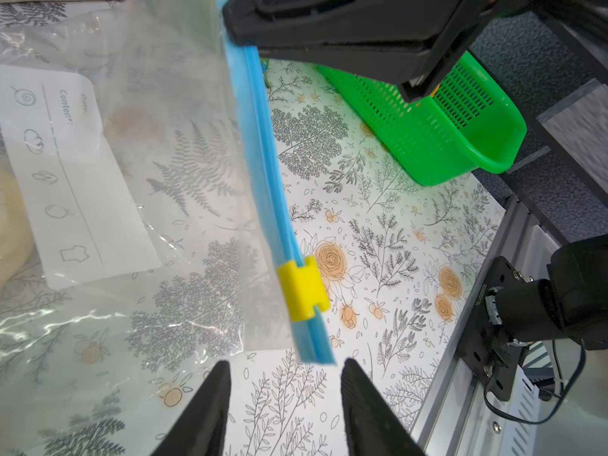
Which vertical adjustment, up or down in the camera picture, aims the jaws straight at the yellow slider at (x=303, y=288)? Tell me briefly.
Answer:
Up from the camera's view.
